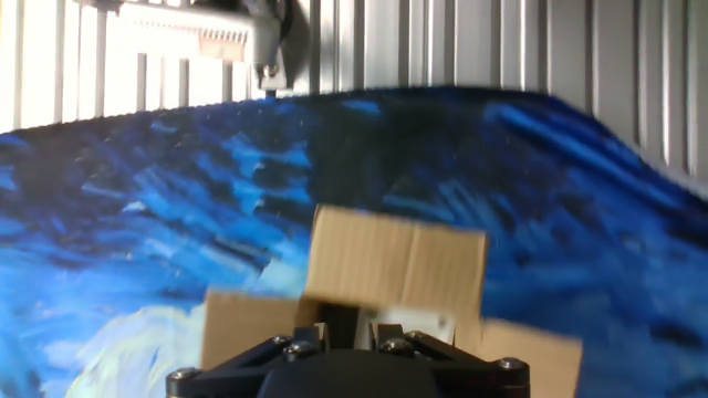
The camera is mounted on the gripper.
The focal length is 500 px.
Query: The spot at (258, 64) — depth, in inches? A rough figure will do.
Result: Around 11in.
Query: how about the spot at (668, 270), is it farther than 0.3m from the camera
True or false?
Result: True.
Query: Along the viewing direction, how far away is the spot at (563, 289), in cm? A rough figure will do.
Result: Around 42cm.
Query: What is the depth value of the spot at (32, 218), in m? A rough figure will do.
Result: Around 0.46m.
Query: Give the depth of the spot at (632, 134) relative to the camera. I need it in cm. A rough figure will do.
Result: Around 43cm.
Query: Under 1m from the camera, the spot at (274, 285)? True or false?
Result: True.
